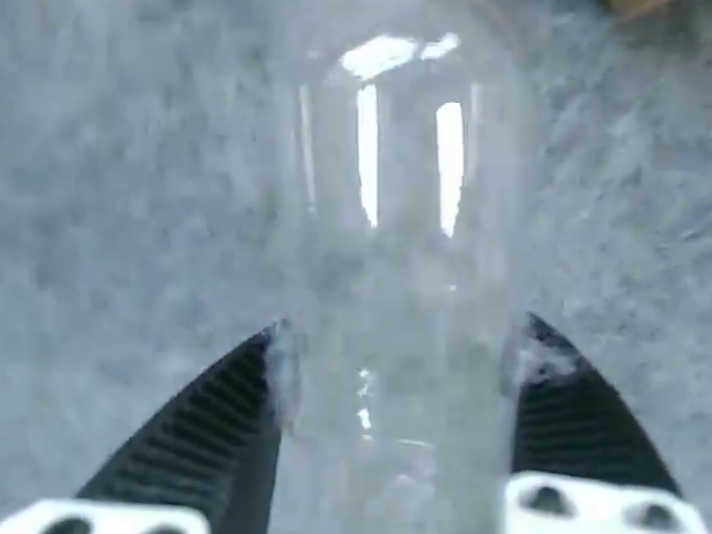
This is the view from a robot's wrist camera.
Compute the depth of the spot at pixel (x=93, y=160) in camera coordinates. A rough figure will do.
16 centimeters

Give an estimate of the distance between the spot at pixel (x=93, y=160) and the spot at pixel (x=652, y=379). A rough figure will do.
16 centimeters

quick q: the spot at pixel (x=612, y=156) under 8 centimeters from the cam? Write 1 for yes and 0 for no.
0

